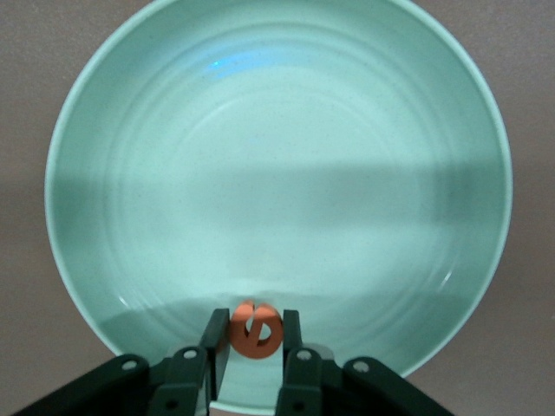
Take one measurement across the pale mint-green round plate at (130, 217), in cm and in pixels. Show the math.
Physical span ≈ 19.2 cm
Edge pixels: (46, 168), (511, 194)
Span in pixels = √((511 − 46)² + (194 − 168)²) = 466 px
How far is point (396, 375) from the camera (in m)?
0.106
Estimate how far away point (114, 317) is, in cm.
15.8
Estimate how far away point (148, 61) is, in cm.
13.4
